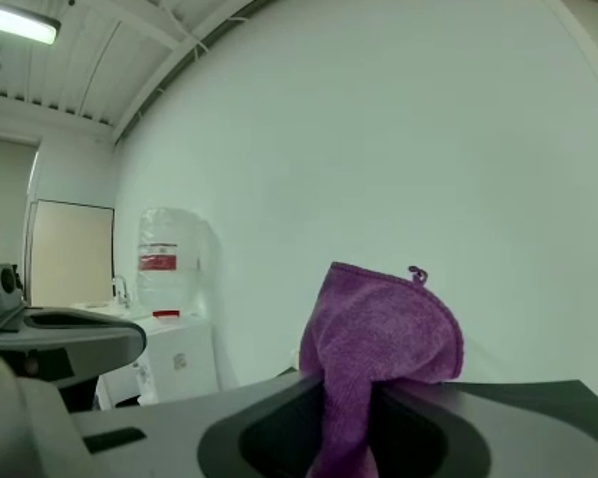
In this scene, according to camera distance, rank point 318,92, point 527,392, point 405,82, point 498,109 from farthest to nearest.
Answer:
point 318,92 > point 405,82 > point 498,109 > point 527,392

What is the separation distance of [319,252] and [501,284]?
1.648ft

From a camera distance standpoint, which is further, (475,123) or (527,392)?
(475,123)

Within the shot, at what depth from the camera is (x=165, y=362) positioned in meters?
0.726

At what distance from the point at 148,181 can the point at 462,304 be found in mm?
2073

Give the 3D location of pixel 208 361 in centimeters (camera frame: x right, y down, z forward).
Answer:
(-42.9, 53.3, 87.5)

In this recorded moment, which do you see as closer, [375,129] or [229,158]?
[375,129]

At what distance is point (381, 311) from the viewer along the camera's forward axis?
0.293 ft

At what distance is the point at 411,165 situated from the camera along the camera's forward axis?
52.0cm

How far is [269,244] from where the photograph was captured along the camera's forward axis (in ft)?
2.527

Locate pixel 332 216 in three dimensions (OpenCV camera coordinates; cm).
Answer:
(9.8, -6.7, 63.9)

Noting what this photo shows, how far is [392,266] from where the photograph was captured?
521mm

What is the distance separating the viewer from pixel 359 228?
58.6 cm

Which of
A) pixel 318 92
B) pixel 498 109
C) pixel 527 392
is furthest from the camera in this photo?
pixel 318 92

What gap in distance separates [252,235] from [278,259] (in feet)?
0.515

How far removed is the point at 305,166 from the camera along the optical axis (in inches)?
28.27

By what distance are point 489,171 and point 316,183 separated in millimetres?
495

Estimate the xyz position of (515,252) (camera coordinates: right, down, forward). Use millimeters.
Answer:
(498, 18, 349)

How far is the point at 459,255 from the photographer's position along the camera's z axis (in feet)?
1.402

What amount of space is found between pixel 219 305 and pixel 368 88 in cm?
100.5

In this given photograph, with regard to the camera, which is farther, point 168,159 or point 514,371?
point 168,159

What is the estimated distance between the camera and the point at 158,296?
85.3cm

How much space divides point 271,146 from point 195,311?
801 mm
